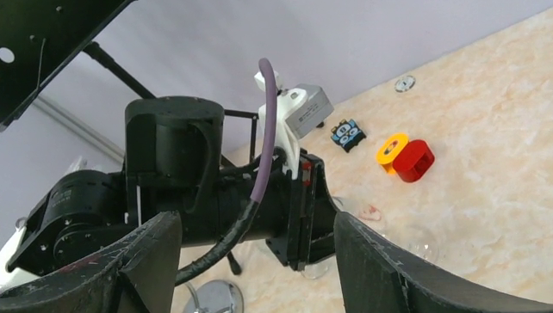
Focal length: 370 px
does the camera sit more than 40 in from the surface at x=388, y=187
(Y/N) N
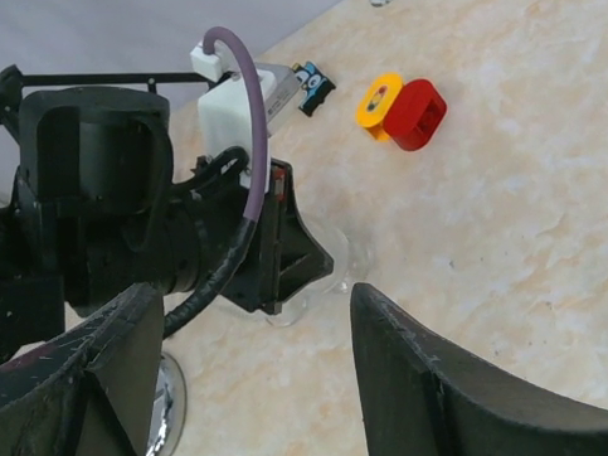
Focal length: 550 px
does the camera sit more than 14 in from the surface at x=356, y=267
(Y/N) Y
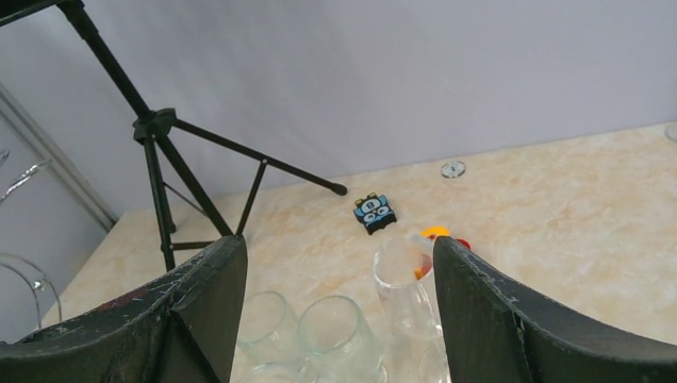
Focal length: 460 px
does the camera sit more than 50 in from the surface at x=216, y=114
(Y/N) N
